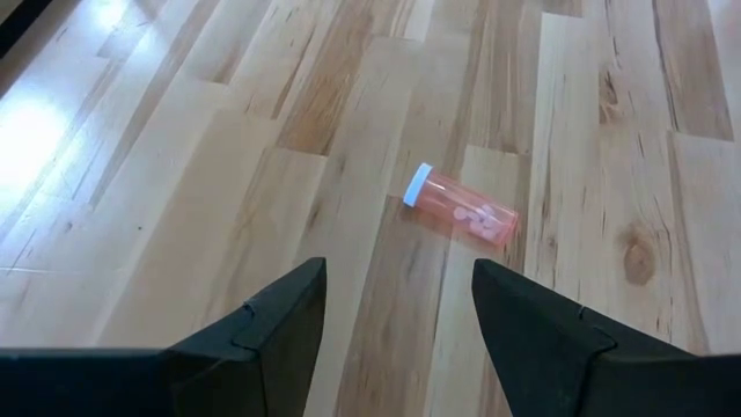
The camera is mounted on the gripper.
Q: Along the gripper's pointing direction, how far is the fingertip plane from the pink bottle seen at (435, 195)? Reply in plain English.
A: Around 11.5 cm to go.
Q: How far must you still advance to be level with the white cap seen at (423, 172)? Reply in plain English.
A: Estimated 11.2 cm.
Q: Would you say the white cap seen at (423, 172) is left or right of the gripper? Reply in plain English.
A: That's right.
Q: left or right for the pink bottle seen at (435, 195)
Reply in plain English.
A: Right, no doubt.
